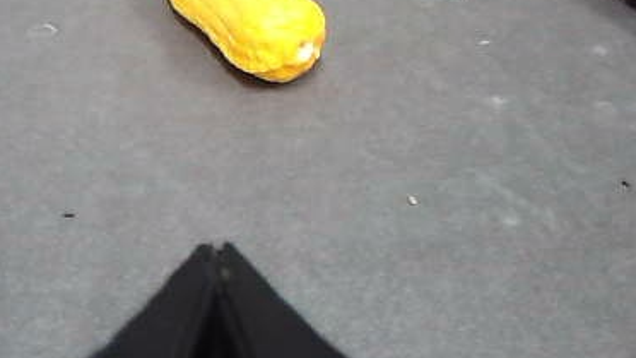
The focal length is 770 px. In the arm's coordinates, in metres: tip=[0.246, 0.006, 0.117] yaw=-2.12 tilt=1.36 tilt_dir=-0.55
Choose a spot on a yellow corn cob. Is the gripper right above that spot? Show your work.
Yellow corn cob: at (264, 24)
Spot straight below the gripper: below the image
Error right in the image ≈ 0.020 m
Error up in the image ≈ 0.227 m
Image right, in the arm's axes = (cos(yaw), sin(yaw)) = (cos(-2.12), sin(-2.12)) = (-0.522, -0.853)
Image up, in the arm's axes = (-sin(yaw), cos(yaw)) = (0.853, -0.522)
Move = error right × image right + error up × image up = 0.020 × (-0.522, -0.853) + 0.227 × (0.853, -0.522) = (0.183, -0.136) m
Goal = tip + move = (0.246, 0.006) + (0.183, -0.136) = (0.429, -0.130) m
Distance to move = √(0.183² + (-0.136)²) = 0.228 m
Lined up (within 0.02 m)? 0.228 ≥ 0.02, so no
